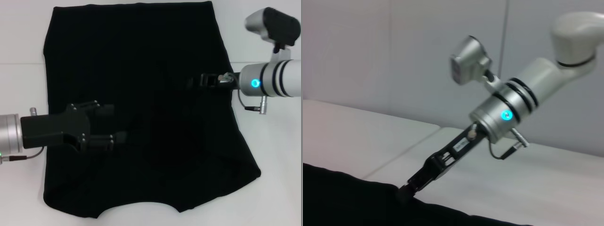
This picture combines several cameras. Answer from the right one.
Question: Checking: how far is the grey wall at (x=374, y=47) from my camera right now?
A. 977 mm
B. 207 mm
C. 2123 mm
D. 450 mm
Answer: A. 977 mm

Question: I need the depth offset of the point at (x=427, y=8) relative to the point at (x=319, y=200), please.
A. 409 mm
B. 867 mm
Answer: A. 409 mm

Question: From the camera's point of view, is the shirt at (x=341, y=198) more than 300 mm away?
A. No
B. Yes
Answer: B. Yes

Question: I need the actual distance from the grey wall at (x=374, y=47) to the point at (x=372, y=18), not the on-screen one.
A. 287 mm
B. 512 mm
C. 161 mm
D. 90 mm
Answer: D. 90 mm

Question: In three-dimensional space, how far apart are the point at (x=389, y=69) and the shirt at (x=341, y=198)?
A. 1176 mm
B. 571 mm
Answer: B. 571 mm

